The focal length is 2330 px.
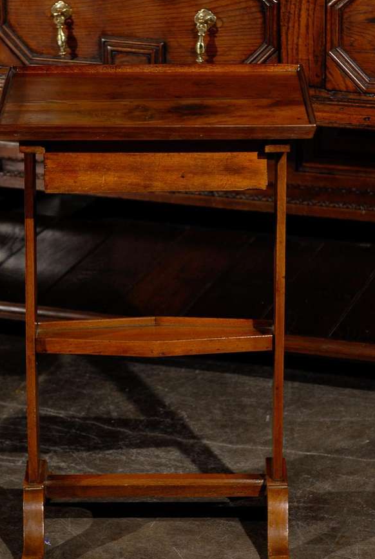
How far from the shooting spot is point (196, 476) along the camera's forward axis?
4653mm

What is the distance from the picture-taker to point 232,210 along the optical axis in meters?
7.64

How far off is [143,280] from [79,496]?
2.13 metres

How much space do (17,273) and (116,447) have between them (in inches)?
61.8

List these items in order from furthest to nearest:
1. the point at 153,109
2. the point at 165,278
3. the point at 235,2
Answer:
the point at 165,278 → the point at 235,2 → the point at 153,109

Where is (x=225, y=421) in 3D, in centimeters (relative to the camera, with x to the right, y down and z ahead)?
(9, 34, 558)

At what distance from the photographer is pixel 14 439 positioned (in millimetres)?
5424

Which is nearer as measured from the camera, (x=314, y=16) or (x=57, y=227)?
(x=314, y=16)

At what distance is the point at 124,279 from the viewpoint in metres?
6.77

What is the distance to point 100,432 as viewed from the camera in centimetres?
548

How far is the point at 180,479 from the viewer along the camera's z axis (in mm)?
4627

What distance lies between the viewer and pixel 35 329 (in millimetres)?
4420

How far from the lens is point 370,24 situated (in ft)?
16.1

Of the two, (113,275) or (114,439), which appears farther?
(113,275)

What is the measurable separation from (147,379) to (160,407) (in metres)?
0.31

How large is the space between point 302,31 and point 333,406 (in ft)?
3.65

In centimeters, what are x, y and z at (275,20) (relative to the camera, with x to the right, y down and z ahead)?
(19, -56, 503)

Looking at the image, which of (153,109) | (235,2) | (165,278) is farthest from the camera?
(165,278)

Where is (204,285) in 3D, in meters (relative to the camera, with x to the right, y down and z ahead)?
(0.05, 0.02, 6.65)

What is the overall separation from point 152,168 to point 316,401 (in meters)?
1.72

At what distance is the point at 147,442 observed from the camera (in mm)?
5390

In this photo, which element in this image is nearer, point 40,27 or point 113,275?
point 40,27

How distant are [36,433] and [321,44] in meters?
1.11
